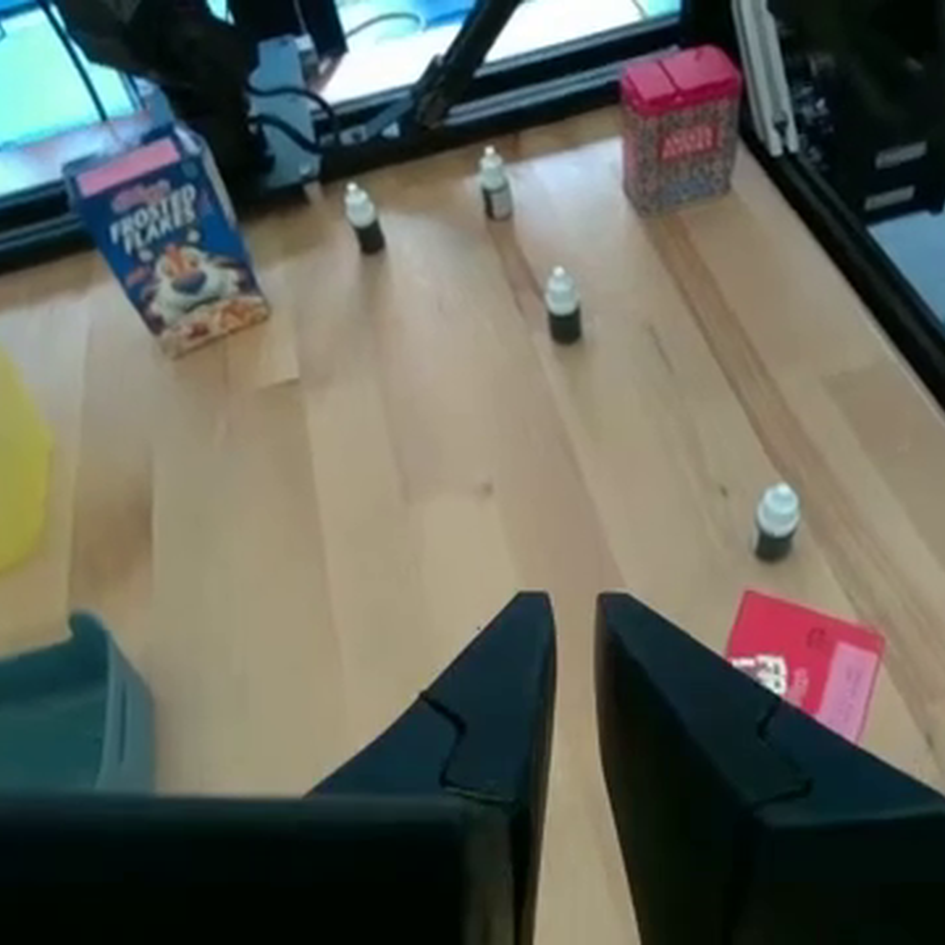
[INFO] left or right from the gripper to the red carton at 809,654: right
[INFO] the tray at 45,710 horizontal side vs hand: left
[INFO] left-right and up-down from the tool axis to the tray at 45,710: 22.6 cm to the left, 18.9 cm down
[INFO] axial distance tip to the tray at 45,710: 25.0 cm
